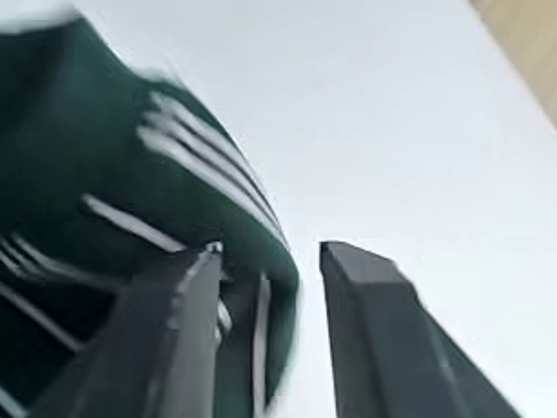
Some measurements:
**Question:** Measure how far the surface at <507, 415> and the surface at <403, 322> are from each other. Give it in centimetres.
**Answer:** Around 1.6 centimetres.

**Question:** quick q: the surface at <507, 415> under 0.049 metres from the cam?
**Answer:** no

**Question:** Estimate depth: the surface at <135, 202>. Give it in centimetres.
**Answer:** The camera is 11.9 centimetres from the surface at <135, 202>.

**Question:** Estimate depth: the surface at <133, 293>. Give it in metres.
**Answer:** It's 0.076 metres away.

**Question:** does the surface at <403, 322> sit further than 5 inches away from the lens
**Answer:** no

